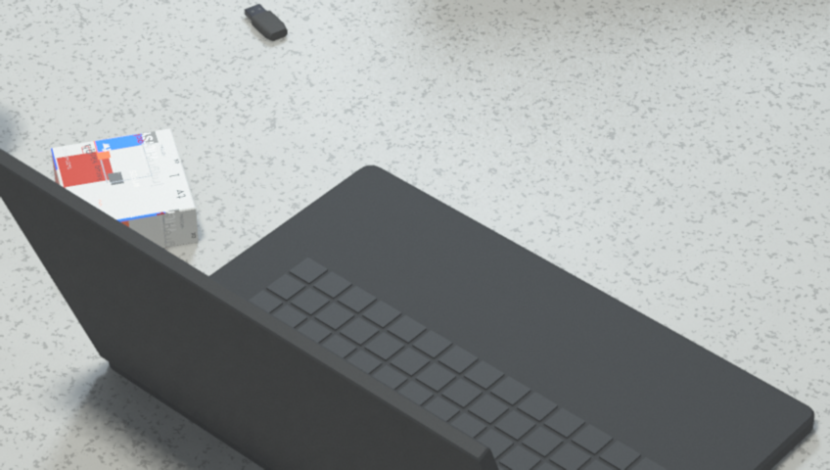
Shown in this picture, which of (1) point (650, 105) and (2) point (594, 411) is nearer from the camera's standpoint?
(2) point (594, 411)

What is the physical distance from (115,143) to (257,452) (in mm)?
272

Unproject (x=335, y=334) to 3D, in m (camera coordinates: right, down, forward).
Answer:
(-0.045, 0.056, 1.454)

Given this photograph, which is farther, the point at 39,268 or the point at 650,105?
the point at 650,105

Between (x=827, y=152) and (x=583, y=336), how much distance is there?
241 millimetres

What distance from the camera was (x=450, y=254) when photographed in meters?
1.506

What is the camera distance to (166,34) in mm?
1691

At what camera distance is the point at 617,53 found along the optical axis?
1.674m

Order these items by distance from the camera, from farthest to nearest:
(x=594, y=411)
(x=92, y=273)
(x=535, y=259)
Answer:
(x=535, y=259), (x=594, y=411), (x=92, y=273)

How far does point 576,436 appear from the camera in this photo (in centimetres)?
139.1

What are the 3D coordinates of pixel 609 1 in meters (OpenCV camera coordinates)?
(0.130, -0.156, 1.718)

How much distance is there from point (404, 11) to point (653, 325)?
0.351 meters

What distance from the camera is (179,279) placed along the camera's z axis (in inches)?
47.71

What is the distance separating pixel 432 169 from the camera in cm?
158.4

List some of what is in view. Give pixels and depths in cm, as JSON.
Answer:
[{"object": "laptop", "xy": [406, 327], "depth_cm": 145.7}, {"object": "box", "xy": [133, 183], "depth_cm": 153.2}]

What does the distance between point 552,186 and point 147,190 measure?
0.809ft

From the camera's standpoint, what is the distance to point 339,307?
146.9 centimetres

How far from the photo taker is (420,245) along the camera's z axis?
4.960 ft
